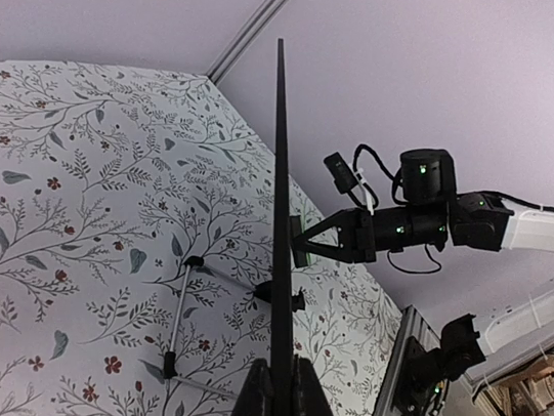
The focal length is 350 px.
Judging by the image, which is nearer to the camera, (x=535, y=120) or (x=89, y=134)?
(x=89, y=134)

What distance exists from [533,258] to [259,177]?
59.9 cm

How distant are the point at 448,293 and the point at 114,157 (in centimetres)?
70.7

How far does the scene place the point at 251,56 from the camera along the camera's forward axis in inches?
30.72

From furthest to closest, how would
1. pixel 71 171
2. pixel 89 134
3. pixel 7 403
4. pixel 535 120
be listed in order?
pixel 535 120 > pixel 89 134 > pixel 71 171 > pixel 7 403

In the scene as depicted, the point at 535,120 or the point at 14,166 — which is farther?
the point at 535,120

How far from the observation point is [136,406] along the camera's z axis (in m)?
0.250

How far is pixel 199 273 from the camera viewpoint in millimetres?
401

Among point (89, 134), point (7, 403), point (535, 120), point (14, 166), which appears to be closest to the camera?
point (7, 403)

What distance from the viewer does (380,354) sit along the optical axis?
54.4cm

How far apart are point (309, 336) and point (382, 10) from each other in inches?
24.99

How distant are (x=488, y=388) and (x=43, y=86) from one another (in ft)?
3.589

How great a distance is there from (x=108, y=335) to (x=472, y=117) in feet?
2.267

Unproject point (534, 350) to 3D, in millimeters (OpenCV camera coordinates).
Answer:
(597, 340, 616)

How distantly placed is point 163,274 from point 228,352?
0.111m

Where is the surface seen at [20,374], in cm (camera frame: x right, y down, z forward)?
(-19.6, 13.0, 19.8)

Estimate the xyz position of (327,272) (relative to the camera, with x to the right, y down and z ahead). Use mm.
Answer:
(87, 112, 600)

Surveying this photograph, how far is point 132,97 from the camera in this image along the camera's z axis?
1.711ft

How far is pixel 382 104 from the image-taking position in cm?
67.4

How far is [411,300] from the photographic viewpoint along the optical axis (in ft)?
2.444

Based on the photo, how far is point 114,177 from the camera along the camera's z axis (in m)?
0.395

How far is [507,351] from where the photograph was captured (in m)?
0.652
